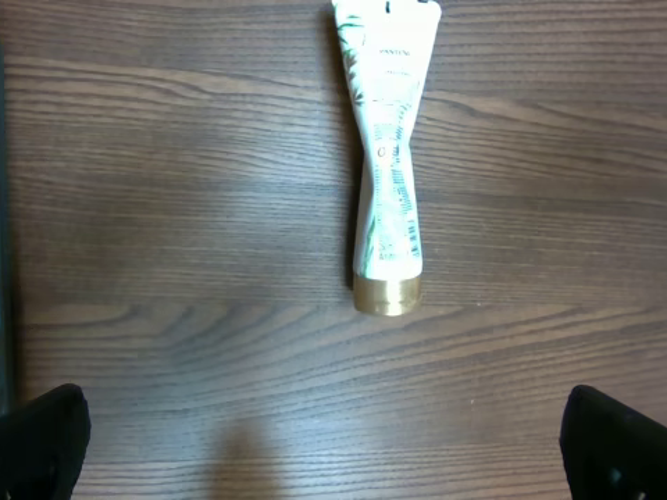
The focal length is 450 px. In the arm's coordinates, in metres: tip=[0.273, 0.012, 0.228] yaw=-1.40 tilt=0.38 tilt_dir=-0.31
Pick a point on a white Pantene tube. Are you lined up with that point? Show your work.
White Pantene tube: at (385, 28)
Where the gripper would land: (257, 258)
Offset right in the picture ≈ 0.079 m
Offset up in the picture ≈ 0.151 m
Picture right, in the arm's axes = (cos(yaw), sin(yaw)) = (cos(-1.40), sin(-1.40)) = (0.170, -0.985)
Picture up, in the arm's axes = (-sin(yaw), cos(yaw)) = (0.985, 0.170)
Move = offset right × picture right + offset up × picture up = 0.079 × (0.170, -0.985) + 0.151 × (0.985, 0.170) = (0.162, -0.052) m
Goal = tip + move = (0.273, 0.012) + (0.162, -0.052) = (0.435, -0.040) m
Distance to move = √(0.162² + (-0.052)²) = 0.170 m
Lined up (within 0.02 m)? 0.170 ≥ 0.02, so no
